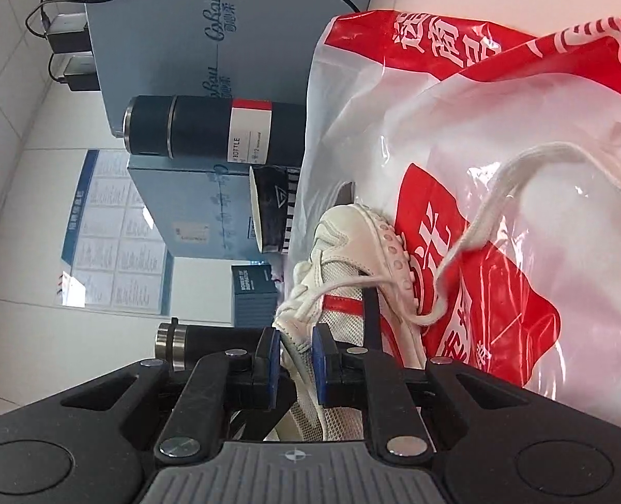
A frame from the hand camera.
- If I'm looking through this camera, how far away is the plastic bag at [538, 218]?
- 11.5 cm
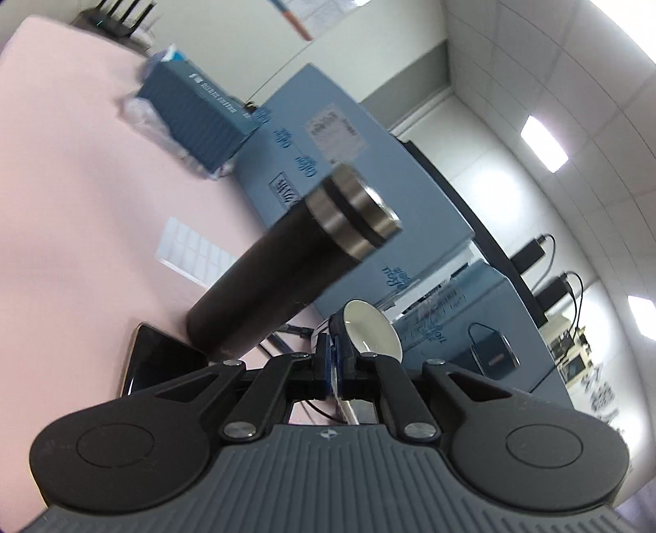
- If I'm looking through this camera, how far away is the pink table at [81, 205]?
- 23.3 cm
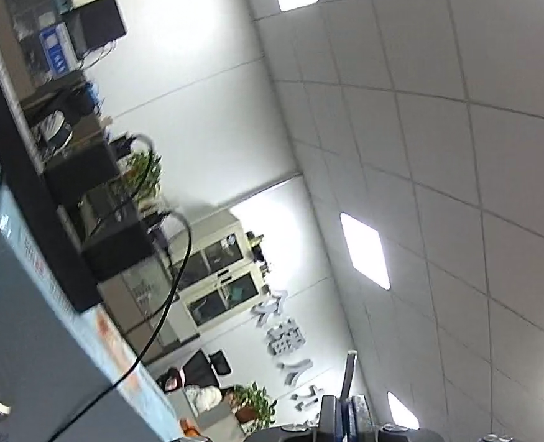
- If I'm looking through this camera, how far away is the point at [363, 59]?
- 281.3 cm
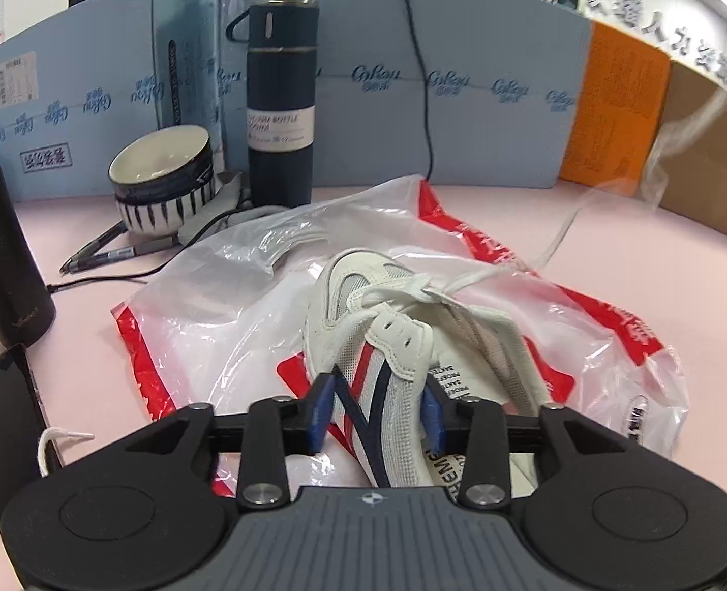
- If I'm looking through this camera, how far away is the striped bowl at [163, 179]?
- 30.8 cm
